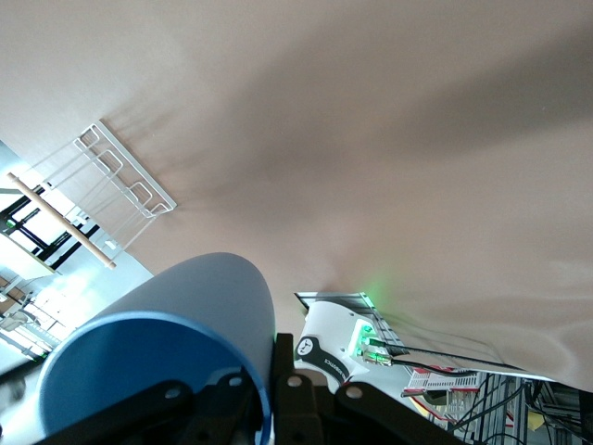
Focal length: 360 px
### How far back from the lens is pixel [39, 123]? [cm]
Depth: 80.7 centimetres.

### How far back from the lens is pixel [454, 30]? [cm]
Depth: 33.3 centimetres.

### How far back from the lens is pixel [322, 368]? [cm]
Depth: 72.7 centimetres.

